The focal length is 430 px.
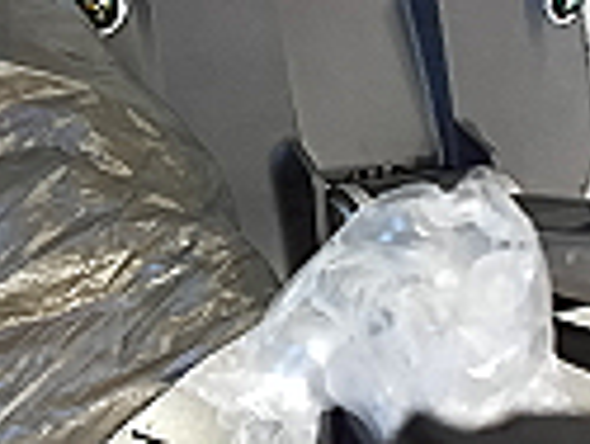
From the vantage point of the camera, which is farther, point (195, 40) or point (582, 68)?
point (582, 68)

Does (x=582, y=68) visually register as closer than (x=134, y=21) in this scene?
No

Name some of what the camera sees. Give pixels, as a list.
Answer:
- trash bag (35, 238)

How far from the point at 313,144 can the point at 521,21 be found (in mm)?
303

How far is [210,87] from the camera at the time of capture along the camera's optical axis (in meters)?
0.395

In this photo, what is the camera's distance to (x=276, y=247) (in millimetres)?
401

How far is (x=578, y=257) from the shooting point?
0.675 ft

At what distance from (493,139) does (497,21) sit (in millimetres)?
139

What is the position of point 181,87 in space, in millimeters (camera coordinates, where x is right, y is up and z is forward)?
(-103, 122, 385)

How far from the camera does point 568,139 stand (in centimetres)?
54.8

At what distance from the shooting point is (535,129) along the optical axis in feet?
1.734

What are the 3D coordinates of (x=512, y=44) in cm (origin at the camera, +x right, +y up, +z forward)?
(25.6, 20.9, 51.6)

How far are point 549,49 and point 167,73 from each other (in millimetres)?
458

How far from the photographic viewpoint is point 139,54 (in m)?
0.373

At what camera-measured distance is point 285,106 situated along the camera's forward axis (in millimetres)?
421

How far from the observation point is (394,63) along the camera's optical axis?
0.499 metres

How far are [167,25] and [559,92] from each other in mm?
469
